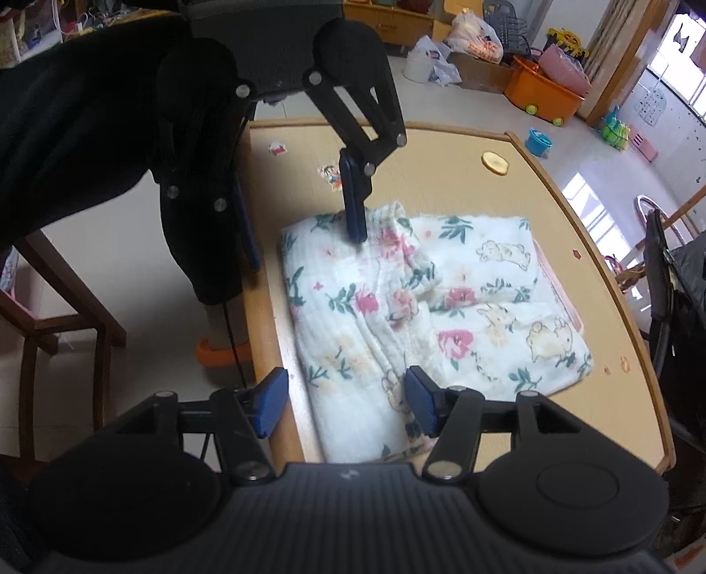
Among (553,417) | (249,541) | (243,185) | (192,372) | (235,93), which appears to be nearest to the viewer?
(249,541)

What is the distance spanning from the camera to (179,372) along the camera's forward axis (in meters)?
0.589

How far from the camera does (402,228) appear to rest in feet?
0.725

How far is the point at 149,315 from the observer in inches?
24.97

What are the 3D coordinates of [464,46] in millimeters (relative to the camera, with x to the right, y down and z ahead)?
(662, -1437, 1385)

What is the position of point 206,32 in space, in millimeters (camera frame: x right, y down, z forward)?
(-73, -135, 115)

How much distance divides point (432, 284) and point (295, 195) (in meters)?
0.137

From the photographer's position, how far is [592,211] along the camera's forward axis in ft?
4.126

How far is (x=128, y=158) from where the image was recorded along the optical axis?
0.780 feet

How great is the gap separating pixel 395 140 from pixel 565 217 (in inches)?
11.41

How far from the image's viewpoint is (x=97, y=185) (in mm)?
231

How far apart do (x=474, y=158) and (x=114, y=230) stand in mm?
879

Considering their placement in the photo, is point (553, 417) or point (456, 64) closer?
point (553, 417)

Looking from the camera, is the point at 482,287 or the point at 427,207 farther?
the point at 427,207

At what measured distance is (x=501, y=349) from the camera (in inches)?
7.86

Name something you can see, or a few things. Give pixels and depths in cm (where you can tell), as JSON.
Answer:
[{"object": "floor", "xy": [578, 194], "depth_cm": 129.5}, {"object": "window", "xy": [675, 75]}]

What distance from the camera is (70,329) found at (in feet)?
1.596

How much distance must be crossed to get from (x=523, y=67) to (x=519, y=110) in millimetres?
300
